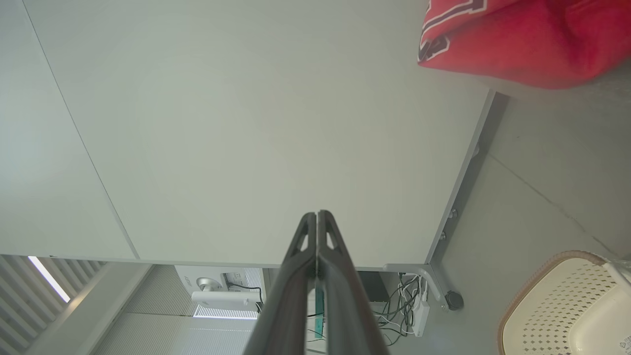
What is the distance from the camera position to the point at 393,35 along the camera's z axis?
1.890 feet

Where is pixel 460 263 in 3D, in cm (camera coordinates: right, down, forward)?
(52.8, 24.0, 87.2)

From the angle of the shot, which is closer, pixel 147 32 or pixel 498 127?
pixel 147 32

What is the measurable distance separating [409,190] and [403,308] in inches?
35.63

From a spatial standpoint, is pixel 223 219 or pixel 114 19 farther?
pixel 223 219

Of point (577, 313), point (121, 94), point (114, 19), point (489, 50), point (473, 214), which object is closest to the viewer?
point (489, 50)

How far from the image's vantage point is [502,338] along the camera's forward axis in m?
0.47

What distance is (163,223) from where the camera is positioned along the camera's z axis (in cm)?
88.1

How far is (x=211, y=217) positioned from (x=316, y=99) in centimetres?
54.9

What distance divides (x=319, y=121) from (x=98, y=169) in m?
0.72

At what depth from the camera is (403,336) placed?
4.547 feet

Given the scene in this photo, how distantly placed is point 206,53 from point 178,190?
0.44 metres

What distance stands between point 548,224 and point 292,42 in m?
0.74

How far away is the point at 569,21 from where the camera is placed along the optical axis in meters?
0.14

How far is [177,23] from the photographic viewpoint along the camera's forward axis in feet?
1.84

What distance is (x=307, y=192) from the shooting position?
0.81 meters

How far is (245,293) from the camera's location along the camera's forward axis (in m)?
1.40

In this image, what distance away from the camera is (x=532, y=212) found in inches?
22.83

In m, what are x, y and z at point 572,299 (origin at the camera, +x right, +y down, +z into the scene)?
(0.459, 0.181, 0.409)

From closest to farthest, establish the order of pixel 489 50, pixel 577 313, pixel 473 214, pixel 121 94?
pixel 489 50 < pixel 577 313 < pixel 121 94 < pixel 473 214

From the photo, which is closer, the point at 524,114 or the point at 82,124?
the point at 524,114

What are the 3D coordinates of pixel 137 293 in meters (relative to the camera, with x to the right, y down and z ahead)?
(-1.456, 0.781, 1.943)

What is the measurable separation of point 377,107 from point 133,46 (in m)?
0.64
